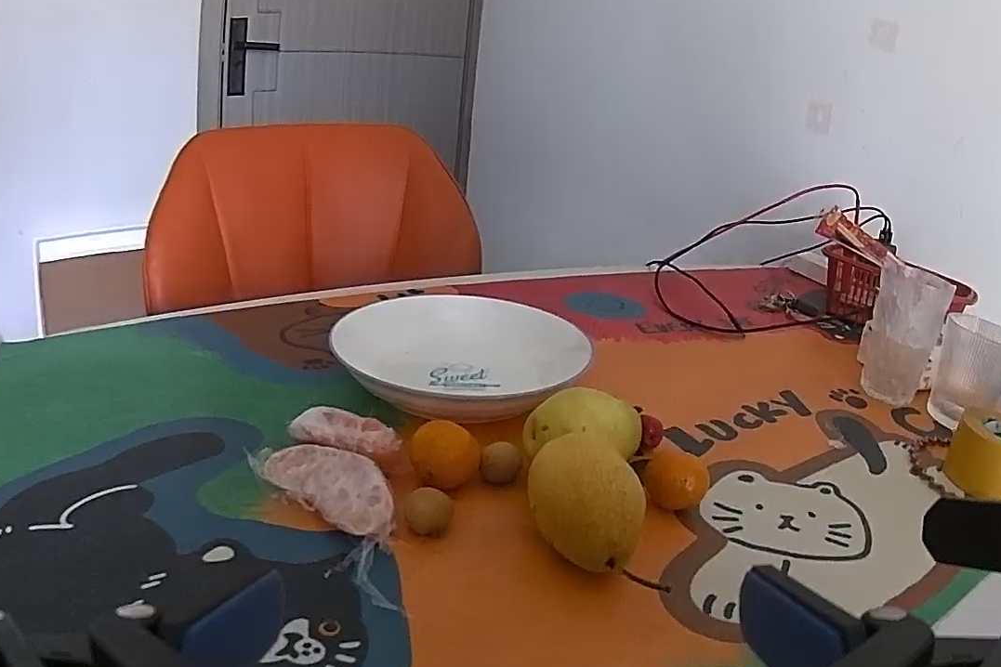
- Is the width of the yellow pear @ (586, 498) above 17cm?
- No.
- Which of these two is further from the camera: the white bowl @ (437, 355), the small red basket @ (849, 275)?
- The small red basket, I'd say.
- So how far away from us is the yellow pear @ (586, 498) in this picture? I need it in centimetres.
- 34.5cm from the camera.
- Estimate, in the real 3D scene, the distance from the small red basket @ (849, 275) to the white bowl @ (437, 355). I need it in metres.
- roughly 0.572m
